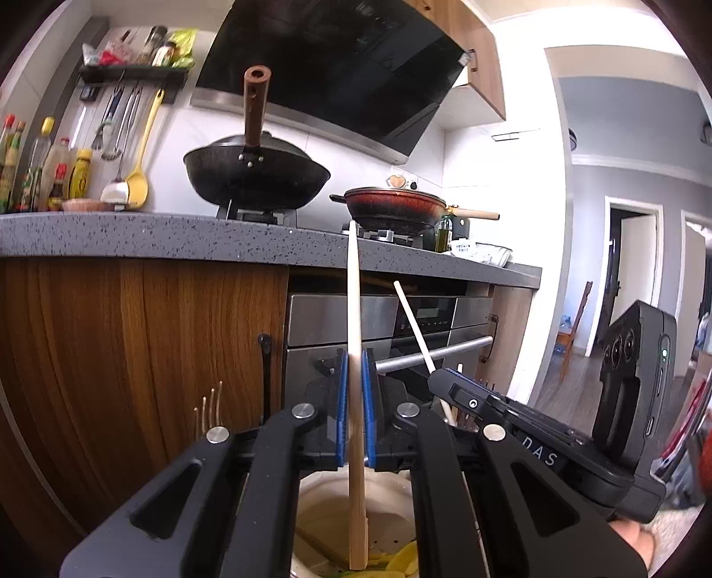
The photo places the white utensil holder at (392,485) at a depth of 124 millimetres.
Seen from the camera, the pale wooden chopstick at (355,303) lies at a depth of 146 millimetres.
In terms of distance to the camera, between the red pan at (394,205) and the grey speckled counter at (178,236) the larger belongs to the red pan.
Checking the black wok at (256,174) against pixel (193,462), the farther from the camera turns out to be the black wok at (256,174).
In camera coordinates, pixel (581,238) has a depth of 2513 millimetres.
Straight-line distance, pixel (508,391) to the grey speckled counter at (178,236): 1286 millimetres.
Of pixel (124,295) and pixel (556,384), the more distant from the viewpoint is pixel (556,384).
